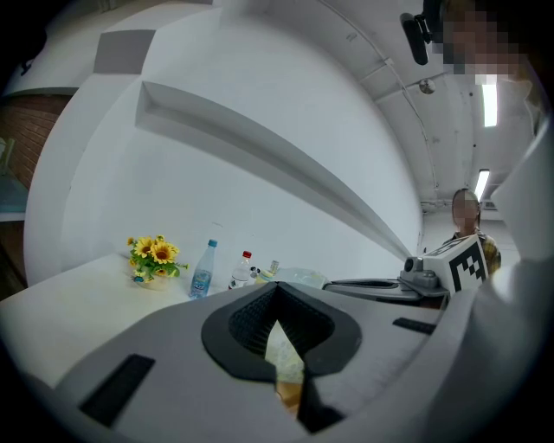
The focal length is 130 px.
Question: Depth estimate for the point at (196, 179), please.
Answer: ~0.501 meters

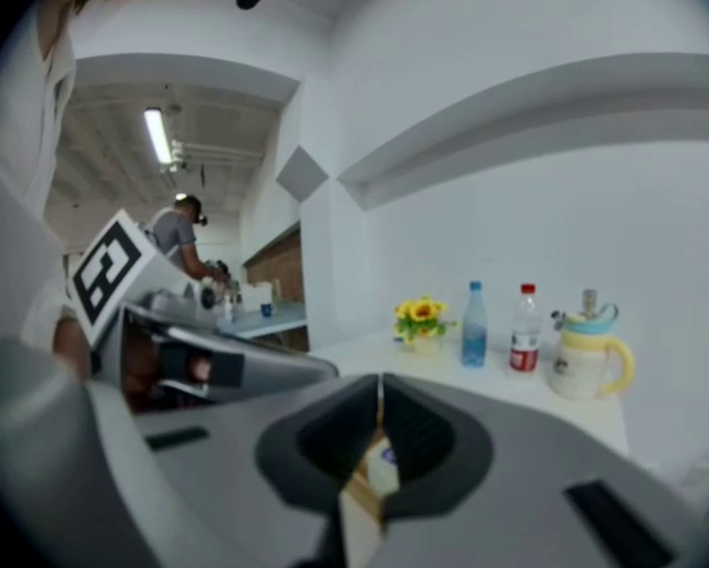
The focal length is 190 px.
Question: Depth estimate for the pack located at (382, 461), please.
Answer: ~0.157 meters

